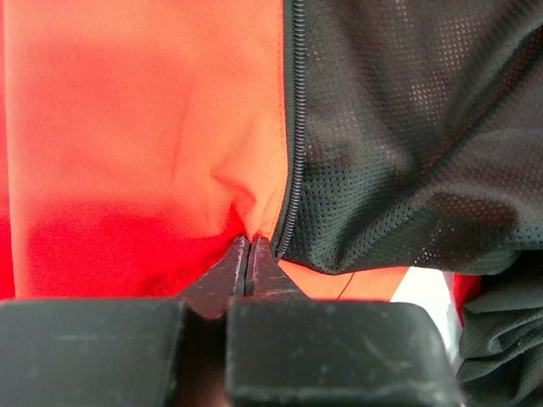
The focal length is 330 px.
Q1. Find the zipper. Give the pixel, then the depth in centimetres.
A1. <295, 169>, 15.3 cm

